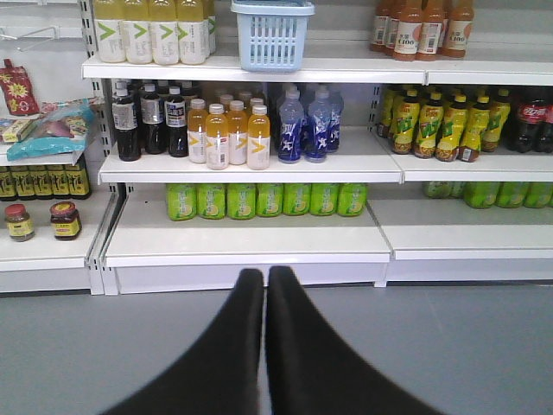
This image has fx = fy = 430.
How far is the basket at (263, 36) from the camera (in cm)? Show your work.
True size ≈ 16.6 cm
Edge pixels: (238, 36), (306, 36)
Apparent size = 306 − 238 = 68 px
Distance from the camera = focal length × true size ÷ apparent size = 430 × 16.6 ÷ 68 = 105.0 cm
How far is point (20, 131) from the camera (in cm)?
121.2
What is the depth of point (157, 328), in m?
1.24
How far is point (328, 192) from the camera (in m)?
1.47
